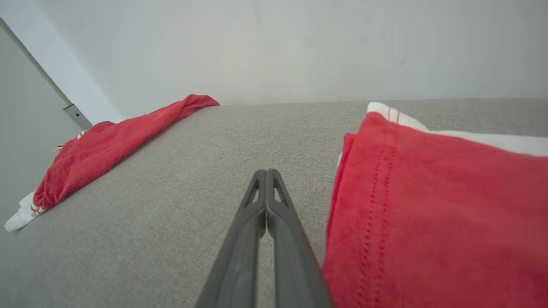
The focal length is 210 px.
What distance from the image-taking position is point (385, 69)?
1.260ft

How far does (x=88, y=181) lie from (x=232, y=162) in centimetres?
23.6

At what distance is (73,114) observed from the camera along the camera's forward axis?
33.03 inches

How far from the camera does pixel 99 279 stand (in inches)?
6.67

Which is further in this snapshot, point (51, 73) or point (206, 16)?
point (51, 73)

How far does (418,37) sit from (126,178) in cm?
49.2

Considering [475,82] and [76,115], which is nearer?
[475,82]

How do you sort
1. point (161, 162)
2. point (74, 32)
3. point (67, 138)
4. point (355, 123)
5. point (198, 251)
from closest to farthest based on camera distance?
1. point (198, 251)
2. point (355, 123)
3. point (161, 162)
4. point (74, 32)
5. point (67, 138)

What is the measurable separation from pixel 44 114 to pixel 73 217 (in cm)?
85.4

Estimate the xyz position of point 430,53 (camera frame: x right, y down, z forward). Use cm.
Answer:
(26.0, -19.3, 33.9)

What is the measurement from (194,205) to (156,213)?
0.04m

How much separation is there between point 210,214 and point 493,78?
469 mm

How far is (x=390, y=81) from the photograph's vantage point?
393 millimetres

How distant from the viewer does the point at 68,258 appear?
20.1 cm

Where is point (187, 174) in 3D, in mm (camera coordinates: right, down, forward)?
(-97, 6, 238)

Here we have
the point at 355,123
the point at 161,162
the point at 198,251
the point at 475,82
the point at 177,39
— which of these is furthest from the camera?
the point at 177,39

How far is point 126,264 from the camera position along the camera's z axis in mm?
171

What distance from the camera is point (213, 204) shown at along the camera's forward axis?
19.0 centimetres

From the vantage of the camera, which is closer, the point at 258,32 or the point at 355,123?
the point at 355,123

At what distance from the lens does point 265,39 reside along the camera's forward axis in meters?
0.45

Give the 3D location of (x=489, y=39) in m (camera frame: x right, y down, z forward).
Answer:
(0.323, -0.194, 0.294)

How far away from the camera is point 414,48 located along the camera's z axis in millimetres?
345

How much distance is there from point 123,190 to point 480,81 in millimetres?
558
